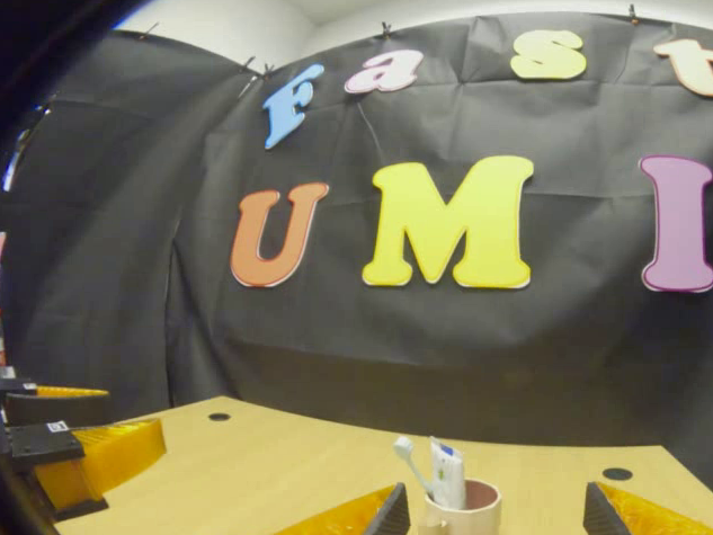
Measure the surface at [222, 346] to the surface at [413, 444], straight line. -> 64.5 cm
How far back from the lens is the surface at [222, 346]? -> 100.8 cm
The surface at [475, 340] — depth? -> 64.9 cm
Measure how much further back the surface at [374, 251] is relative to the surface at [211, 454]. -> 21.0 cm
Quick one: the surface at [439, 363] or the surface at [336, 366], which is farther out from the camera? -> The surface at [336, 366]
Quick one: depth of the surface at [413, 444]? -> 65.1 cm
